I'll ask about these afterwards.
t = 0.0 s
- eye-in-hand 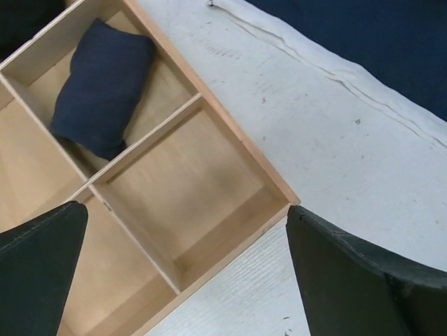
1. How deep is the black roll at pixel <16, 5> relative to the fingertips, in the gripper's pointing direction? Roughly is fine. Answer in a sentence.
The approach-axis offset between the TCP and the black roll at pixel <16, 5> is 19 centimetres.
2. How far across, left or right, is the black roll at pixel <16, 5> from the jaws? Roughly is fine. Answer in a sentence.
The lateral offset of the black roll at pixel <16, 5> from the gripper fingertips is 14 centimetres left.
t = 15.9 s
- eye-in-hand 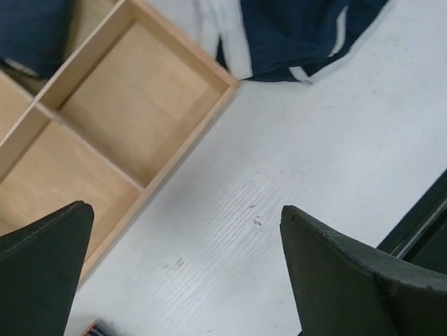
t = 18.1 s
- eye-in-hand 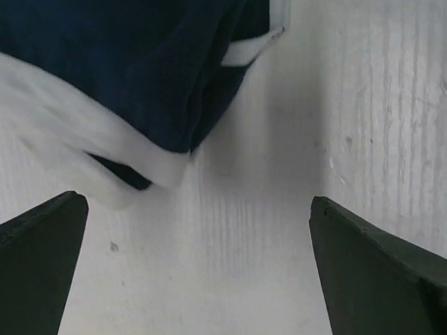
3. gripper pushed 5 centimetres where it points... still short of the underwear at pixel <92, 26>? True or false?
true
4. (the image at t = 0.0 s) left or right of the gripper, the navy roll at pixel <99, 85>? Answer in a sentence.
The lateral correction needed for the navy roll at pixel <99, 85> is to the left.
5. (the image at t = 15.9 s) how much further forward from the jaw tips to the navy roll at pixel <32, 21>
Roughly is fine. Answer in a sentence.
Depth-wise, along the approach, the navy roll at pixel <32, 21> lies in front of the fingers by 17 centimetres.
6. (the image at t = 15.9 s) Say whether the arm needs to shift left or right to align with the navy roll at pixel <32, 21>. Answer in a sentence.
Relative to my fingers, the navy roll at pixel <32, 21> is on my left.
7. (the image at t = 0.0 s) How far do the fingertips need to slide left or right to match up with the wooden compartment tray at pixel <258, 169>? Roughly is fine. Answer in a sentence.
The lateral move that lines the hand up with the wooden compartment tray at pixel <258, 169> is 5 centimetres right.
